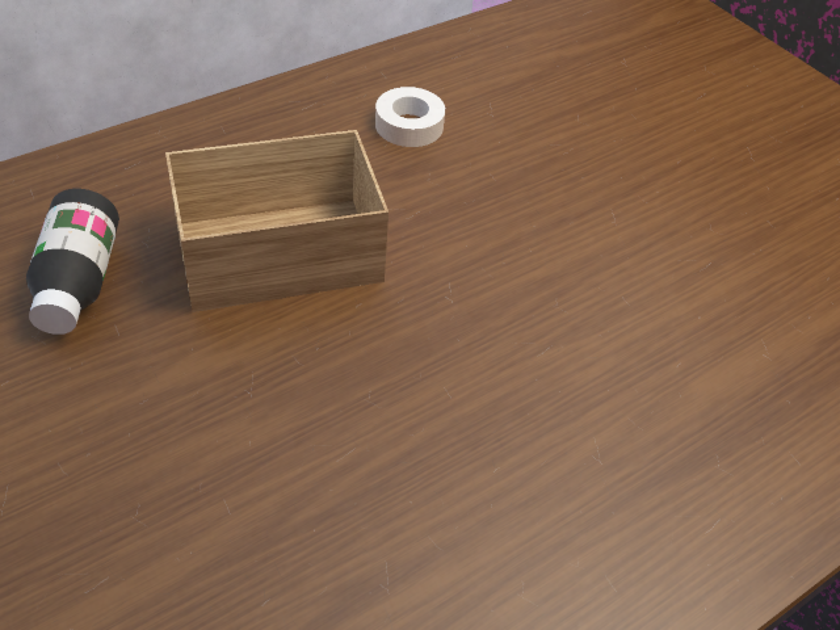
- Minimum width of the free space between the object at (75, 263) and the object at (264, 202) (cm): 4 centimetres
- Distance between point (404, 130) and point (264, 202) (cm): 14 centimetres
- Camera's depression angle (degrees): 48°
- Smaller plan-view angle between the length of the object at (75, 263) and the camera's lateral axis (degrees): 89°
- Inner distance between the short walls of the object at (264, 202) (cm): 14 centimetres
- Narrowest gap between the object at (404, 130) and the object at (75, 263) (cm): 24 centimetres
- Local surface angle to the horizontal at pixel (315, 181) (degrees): 90°
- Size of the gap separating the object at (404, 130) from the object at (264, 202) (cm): 8 centimetres
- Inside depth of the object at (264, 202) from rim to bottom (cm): 7 centimetres
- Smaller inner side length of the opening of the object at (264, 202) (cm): 9 centimetres
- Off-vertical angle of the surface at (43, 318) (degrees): 0°
